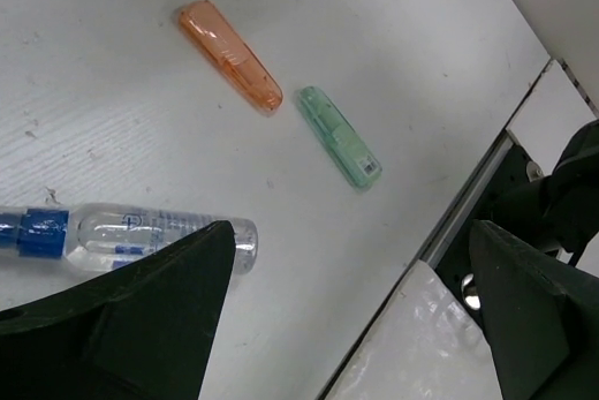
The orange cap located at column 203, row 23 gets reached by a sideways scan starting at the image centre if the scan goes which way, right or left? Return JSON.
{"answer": "left"}

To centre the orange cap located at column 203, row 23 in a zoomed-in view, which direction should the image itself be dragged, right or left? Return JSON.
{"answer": "right"}

